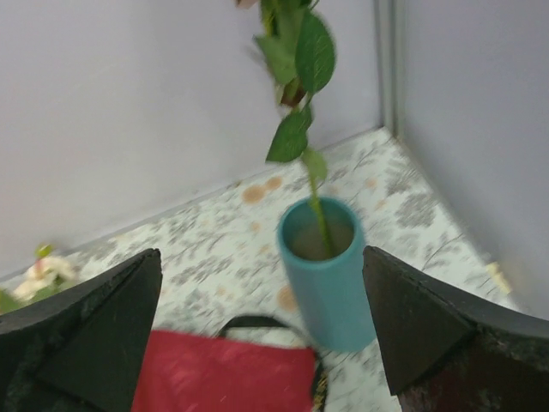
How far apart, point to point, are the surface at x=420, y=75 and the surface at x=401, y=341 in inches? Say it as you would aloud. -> Nineteen inches
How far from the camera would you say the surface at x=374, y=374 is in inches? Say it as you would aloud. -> Seventeen inches
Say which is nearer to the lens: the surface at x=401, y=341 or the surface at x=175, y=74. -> The surface at x=401, y=341
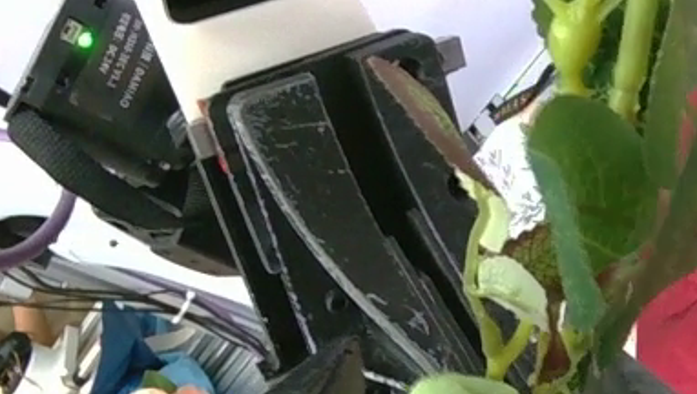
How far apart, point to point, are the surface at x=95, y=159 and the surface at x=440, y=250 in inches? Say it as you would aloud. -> Five inches
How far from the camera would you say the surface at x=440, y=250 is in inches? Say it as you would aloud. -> Eight inches
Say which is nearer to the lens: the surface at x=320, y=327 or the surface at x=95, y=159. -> The surface at x=320, y=327
